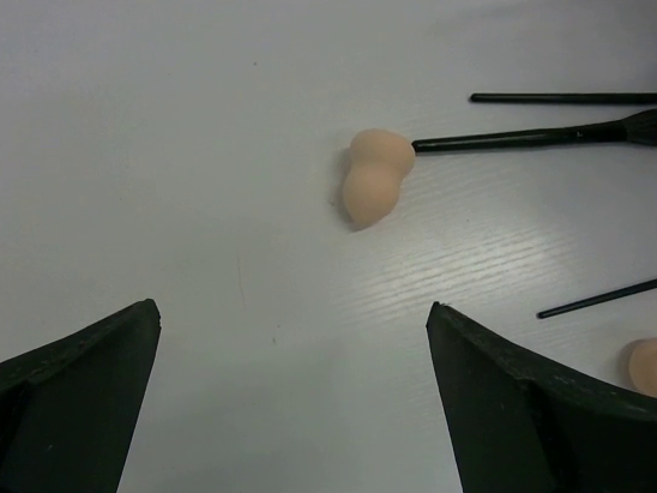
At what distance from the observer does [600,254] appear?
0.30 meters

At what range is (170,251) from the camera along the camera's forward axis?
292 mm

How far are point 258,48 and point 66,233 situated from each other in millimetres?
175

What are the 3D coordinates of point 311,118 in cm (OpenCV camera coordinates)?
(-1.2, -8.5, 31.1)

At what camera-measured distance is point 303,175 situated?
0.30 metres

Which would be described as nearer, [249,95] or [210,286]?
[210,286]

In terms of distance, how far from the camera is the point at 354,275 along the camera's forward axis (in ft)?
0.96

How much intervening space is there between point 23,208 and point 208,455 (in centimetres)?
19.4

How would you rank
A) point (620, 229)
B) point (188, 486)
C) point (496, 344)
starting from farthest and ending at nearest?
1. point (620, 229)
2. point (188, 486)
3. point (496, 344)

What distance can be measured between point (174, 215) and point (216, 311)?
67 millimetres

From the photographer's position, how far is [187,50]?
0.32 meters

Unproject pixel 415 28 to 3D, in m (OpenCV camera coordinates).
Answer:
(0.059, -0.150, 0.325)

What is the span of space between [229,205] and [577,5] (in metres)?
0.28

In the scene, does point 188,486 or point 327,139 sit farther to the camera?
point 327,139

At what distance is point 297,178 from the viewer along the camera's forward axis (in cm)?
30.3

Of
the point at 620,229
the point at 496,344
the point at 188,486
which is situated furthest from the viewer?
the point at 620,229

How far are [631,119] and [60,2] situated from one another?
15.47 inches

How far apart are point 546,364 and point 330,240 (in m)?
0.21

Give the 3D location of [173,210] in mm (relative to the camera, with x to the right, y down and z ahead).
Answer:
(-99, -23, 296)

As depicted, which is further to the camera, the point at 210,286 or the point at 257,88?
the point at 257,88

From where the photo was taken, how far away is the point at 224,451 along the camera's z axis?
273 millimetres

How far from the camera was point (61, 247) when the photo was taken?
0.949 feet

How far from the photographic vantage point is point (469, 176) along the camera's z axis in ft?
1.01
